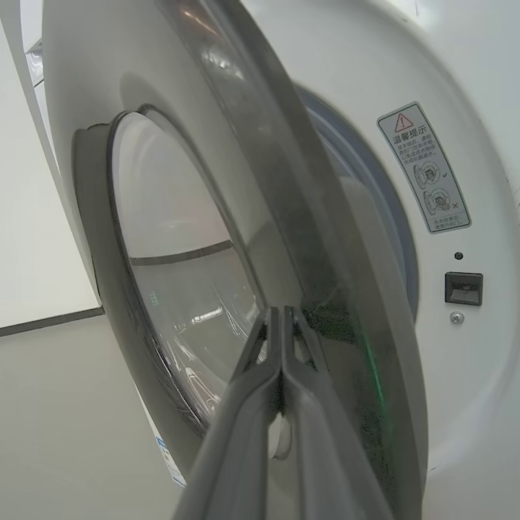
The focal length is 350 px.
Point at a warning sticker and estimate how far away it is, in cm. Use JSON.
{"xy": [405, 127], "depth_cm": 24.8}
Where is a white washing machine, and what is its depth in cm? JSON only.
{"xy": [402, 167], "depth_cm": 26.1}
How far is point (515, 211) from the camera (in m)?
0.224
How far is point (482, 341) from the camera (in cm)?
27.1
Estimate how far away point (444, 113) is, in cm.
22.9
